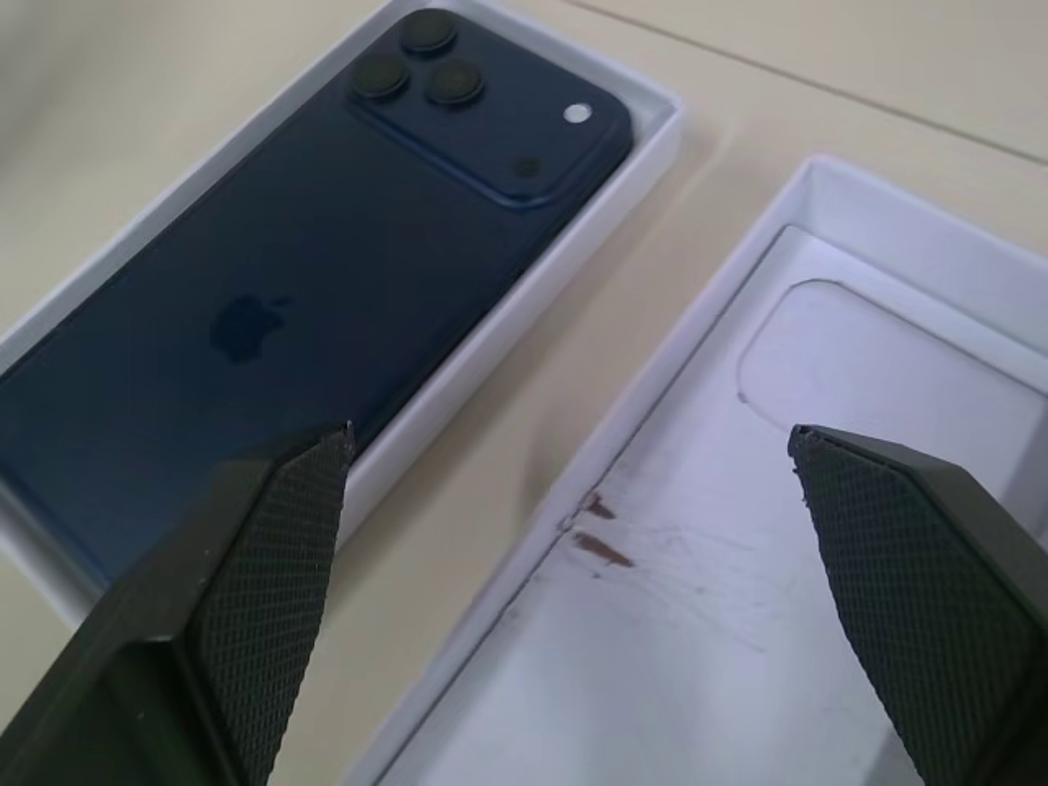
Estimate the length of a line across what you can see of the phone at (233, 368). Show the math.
True size ≈ 17.2 cm
Endpoints: (49, 534), (564, 71)
Size in the image = √((564 - 49)² + (534 - 71)²) = 693 px
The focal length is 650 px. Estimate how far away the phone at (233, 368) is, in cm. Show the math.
Distance = focal length × true size / size in the image = 650 × 17.2 / 693 = 16.1 cm
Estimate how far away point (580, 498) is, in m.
0.15
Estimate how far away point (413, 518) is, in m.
0.15
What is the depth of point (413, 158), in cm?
17.4
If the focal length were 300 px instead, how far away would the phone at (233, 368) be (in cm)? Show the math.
Distance = focal length × true size / size in the image = 300 × 17.2 / 693 = 7.4 cm
